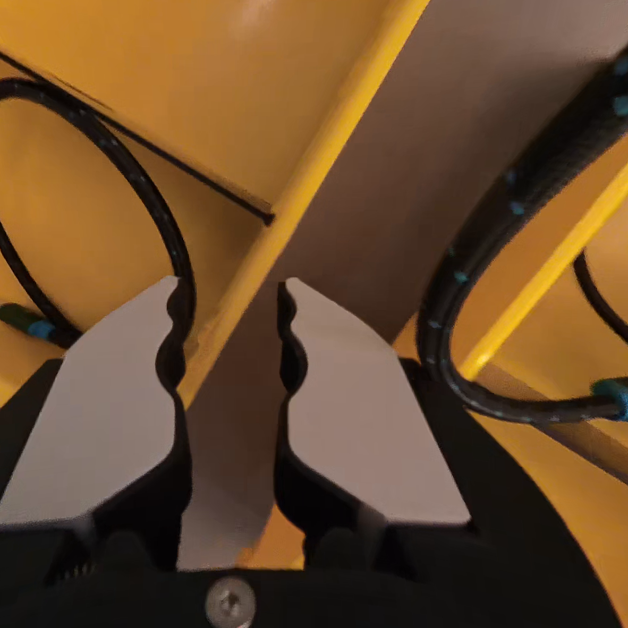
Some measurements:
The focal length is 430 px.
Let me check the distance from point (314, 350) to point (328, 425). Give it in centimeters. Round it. 2 centimeters
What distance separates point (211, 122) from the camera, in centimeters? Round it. 20 centimeters
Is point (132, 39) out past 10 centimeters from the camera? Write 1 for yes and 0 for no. 1
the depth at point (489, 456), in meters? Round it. 0.08 meters
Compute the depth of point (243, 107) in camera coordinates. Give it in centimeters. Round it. 20 centimeters
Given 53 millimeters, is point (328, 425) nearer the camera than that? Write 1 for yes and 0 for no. 0
